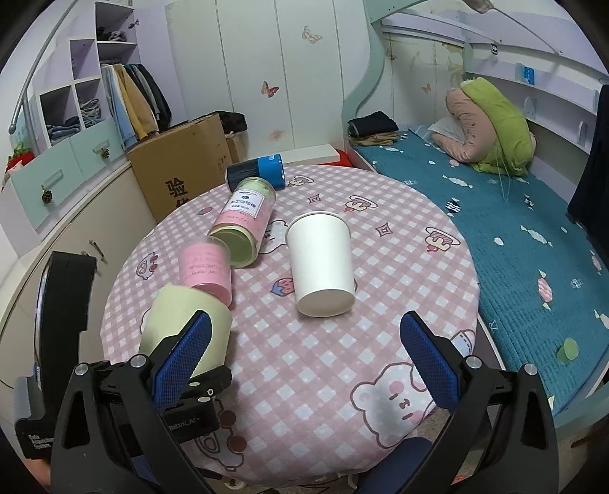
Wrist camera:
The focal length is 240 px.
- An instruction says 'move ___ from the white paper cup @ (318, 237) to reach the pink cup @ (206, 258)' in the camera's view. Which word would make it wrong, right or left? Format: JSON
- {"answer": "right"}
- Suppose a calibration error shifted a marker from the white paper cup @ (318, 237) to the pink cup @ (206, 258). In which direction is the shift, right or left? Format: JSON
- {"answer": "left"}
